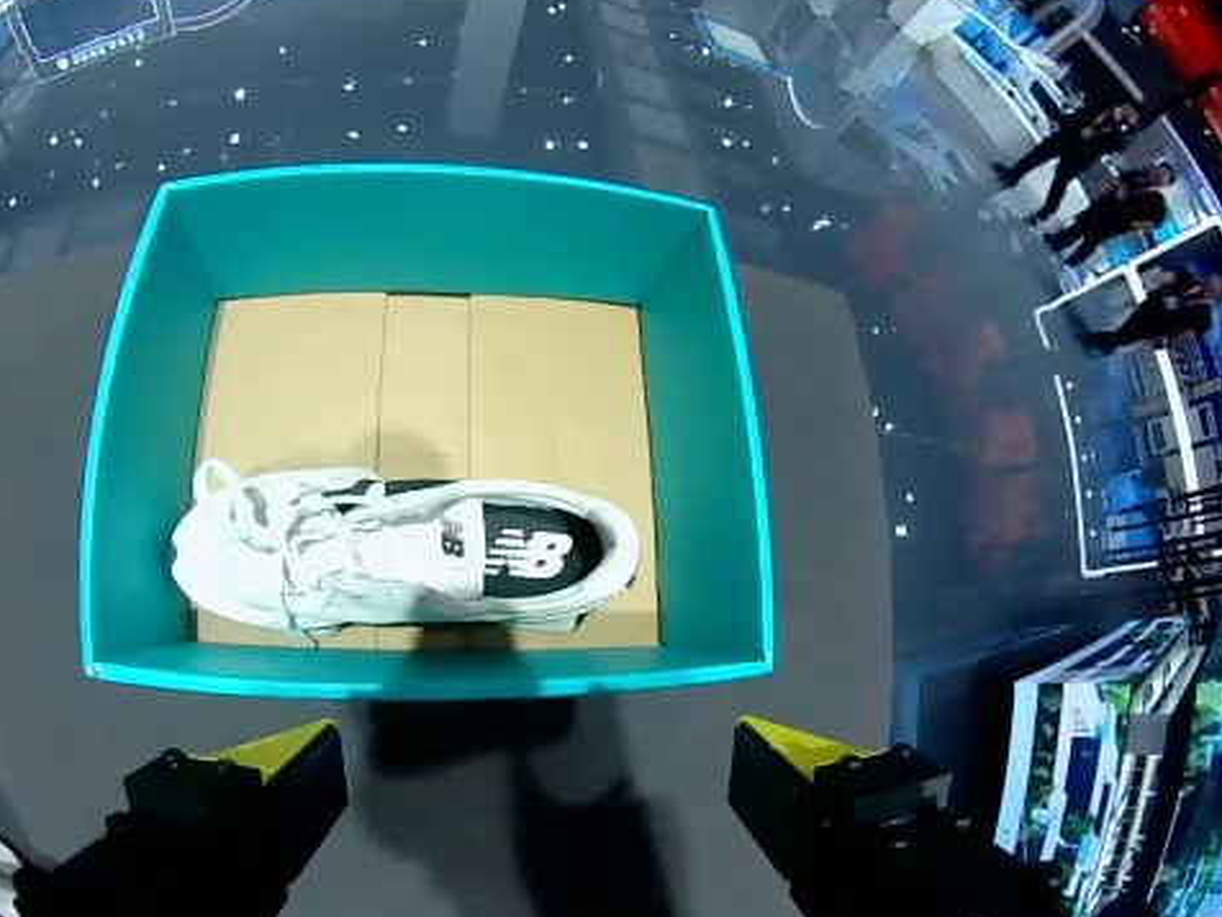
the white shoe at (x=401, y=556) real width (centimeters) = 7
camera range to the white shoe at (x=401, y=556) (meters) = 0.28
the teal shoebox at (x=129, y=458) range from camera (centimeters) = 25
